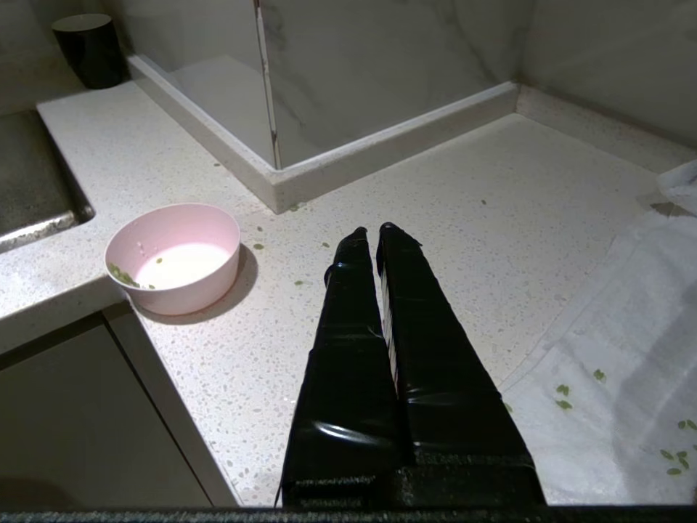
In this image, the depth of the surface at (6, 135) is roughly 29.4 in.
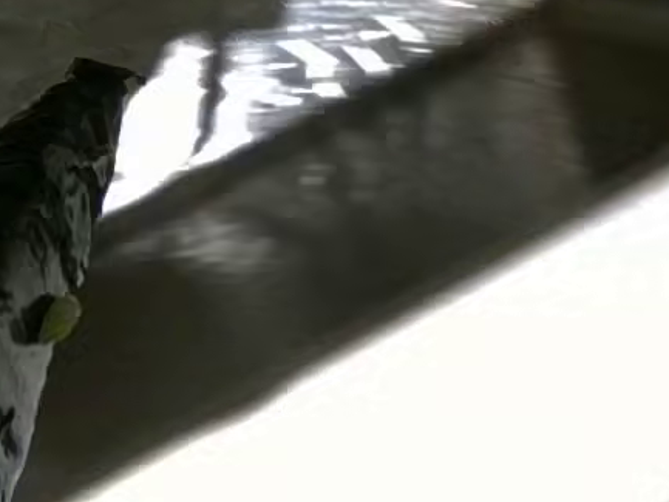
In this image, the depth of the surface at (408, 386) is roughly 11.3 in.
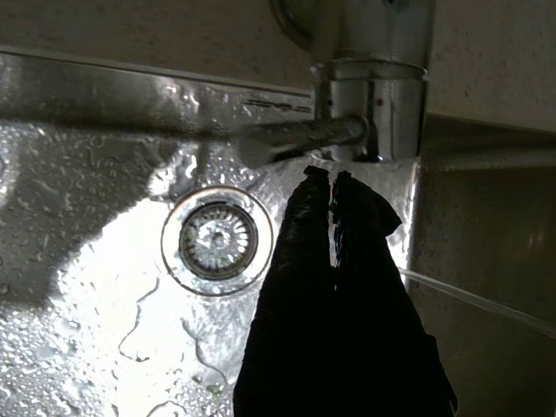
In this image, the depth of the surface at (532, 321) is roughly 13.8 in.
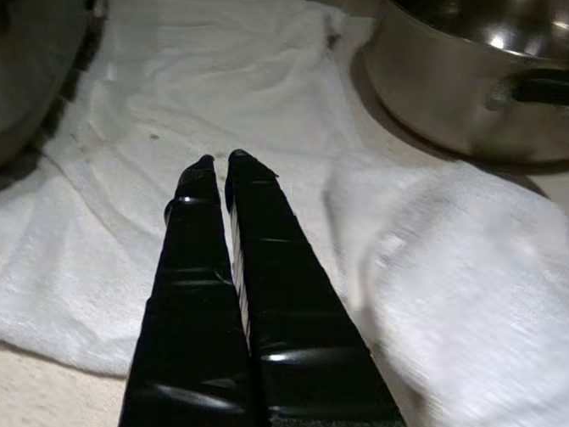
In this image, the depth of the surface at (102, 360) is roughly 13.0 in.
